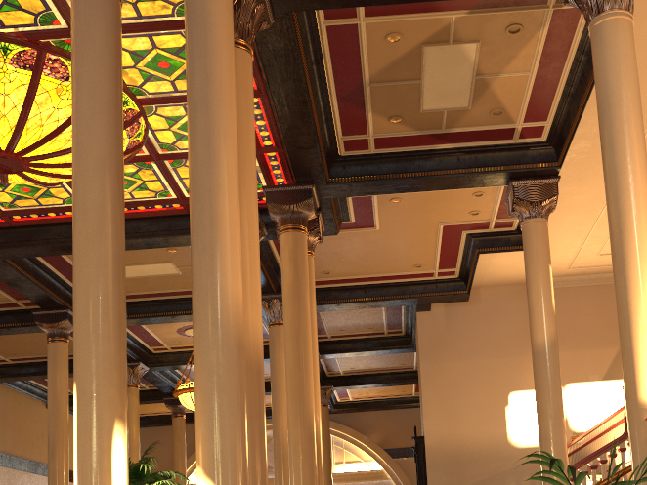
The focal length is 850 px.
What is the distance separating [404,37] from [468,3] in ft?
2.50

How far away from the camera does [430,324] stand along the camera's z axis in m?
16.8

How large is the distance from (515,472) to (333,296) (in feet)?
16.0

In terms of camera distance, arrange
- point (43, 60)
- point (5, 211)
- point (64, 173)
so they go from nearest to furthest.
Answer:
1. point (43, 60)
2. point (64, 173)
3. point (5, 211)

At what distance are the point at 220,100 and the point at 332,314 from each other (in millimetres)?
11633

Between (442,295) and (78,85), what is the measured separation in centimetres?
1038

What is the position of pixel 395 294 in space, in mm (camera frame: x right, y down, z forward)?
(1333, 949, 16073)

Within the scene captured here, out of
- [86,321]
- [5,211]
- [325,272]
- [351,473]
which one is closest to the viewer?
[86,321]

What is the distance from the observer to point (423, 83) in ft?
32.3

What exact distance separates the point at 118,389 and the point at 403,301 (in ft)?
35.0

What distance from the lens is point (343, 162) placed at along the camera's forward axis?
11377 mm

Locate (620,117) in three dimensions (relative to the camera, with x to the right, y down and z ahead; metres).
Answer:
(2.36, -0.99, 7.05)

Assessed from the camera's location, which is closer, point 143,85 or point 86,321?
point 86,321

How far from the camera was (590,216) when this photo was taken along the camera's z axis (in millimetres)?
13802

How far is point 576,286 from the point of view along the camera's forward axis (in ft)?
54.2

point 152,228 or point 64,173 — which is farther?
point 152,228

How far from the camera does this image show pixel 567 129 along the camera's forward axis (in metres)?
10.5

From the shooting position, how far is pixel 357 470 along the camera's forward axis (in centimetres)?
2665

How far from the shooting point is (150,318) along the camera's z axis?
1645 centimetres

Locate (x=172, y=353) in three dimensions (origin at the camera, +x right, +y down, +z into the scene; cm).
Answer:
(-348, 256, 1996)

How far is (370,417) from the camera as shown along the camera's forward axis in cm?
2734

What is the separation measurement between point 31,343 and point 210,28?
1371cm
